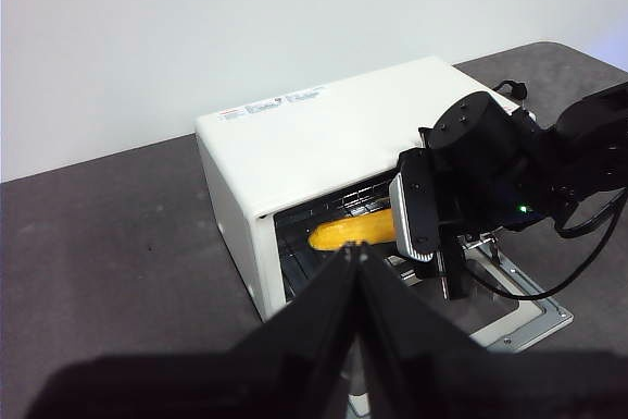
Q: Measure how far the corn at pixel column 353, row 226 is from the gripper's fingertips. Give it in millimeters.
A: 352
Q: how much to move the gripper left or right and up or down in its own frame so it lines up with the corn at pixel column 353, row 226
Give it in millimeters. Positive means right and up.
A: -3, -157
